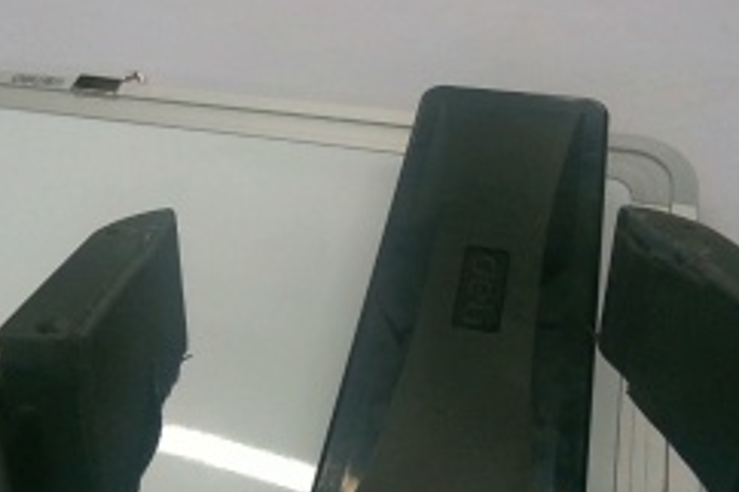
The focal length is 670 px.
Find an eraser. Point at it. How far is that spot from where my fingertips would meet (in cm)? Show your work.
Where the fingertips would meet: at (399, 298), depth ≈ 11.2 cm
Eraser: at (474, 352), depth ≈ 13.8 cm
Forward = object depth - fingertip depth = 13.8 - 11.2 = 2.6 cm
Right of the fingertips ≈ 1.8 cm
Down from the fingertips ≈ 1.3 cm
Distance = √(forward² + right² + down²) = √(2.6² + 1.8² + 1.3²) = 3.4 cm
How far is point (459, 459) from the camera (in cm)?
12.7
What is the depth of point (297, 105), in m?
0.224
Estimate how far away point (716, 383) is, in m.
0.078
